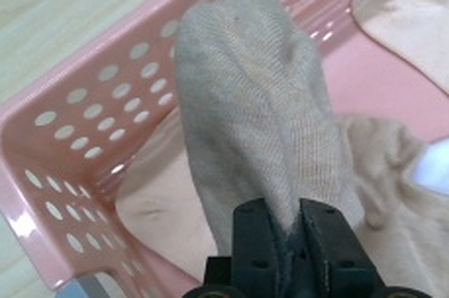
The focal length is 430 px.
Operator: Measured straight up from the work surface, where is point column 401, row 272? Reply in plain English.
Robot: Point column 401, row 272 is 0.049 m above the work surface.
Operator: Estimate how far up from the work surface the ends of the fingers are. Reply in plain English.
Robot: The tool tip's height over the work surface is 0.116 m.
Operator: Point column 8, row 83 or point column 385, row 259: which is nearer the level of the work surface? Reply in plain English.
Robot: The one that's lower is point column 8, row 83.
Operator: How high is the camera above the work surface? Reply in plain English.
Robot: The camera is 0.230 m above the work surface.
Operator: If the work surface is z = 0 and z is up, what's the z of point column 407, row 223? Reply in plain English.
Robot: Relative to the work surface, the height of point column 407, row 223 is 0.043 m.
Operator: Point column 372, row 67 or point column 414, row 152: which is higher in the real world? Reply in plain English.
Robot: Of point column 372, row 67 and point column 414, row 152, point column 414, row 152 is higher.
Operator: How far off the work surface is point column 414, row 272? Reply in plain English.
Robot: Point column 414, row 272 is 0.050 m above the work surface.
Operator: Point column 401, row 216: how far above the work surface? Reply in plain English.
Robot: Relative to the work surface, the height of point column 401, row 216 is 0.041 m.
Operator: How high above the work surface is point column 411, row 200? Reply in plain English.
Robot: Point column 411, row 200 is 0.042 m above the work surface.
